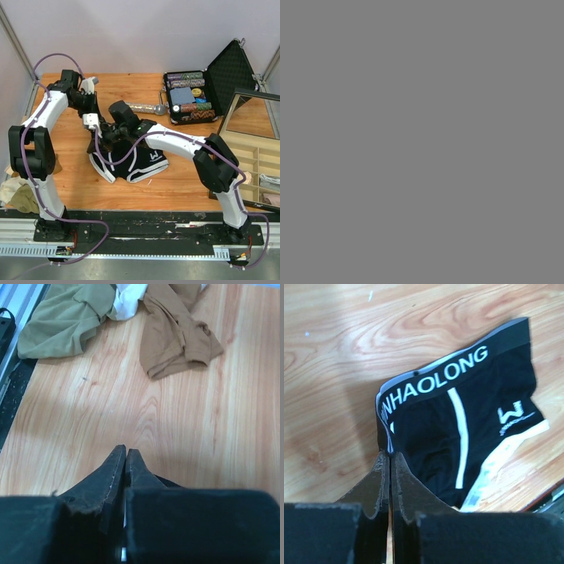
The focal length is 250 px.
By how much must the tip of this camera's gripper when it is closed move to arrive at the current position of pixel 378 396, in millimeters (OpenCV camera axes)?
(-25, -46, 100)

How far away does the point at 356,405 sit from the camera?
242mm

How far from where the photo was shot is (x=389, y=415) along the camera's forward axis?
0.263m

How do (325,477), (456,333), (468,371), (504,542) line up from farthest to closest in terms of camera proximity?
(468,371)
(456,333)
(325,477)
(504,542)

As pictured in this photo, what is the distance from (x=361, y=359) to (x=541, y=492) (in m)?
0.445

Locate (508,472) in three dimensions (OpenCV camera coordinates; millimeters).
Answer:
(136, 79, 429)

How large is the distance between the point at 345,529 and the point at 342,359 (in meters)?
0.211

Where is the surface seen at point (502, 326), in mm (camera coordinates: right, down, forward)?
(91, -114, 310)

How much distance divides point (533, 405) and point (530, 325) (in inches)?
4.29

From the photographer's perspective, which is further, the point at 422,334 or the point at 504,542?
the point at 422,334

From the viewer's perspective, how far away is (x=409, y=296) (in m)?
0.236

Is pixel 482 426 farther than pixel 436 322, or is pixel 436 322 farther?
pixel 482 426

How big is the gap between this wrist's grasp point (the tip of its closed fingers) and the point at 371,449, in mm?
126

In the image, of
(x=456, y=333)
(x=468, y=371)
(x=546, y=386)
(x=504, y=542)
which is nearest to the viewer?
(x=504, y=542)

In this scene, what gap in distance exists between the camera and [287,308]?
0.183 m

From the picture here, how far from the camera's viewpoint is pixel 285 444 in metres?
0.214

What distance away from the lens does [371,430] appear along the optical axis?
260 mm

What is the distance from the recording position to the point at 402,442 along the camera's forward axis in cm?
27.9

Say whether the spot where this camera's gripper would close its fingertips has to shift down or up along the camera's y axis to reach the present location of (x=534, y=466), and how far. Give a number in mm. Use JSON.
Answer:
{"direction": "down", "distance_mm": 56}

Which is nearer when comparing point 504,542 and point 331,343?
point 504,542

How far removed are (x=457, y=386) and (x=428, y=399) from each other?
1.60 inches

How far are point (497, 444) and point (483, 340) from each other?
14.8cm

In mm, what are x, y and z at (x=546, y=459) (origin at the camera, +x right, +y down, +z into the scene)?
(216, 63, 479)

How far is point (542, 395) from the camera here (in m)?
0.405

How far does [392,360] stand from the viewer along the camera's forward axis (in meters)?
0.247

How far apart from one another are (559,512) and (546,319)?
1.403 feet

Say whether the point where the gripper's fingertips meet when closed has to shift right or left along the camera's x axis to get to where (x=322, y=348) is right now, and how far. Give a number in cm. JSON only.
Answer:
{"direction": "left", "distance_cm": 6.7}
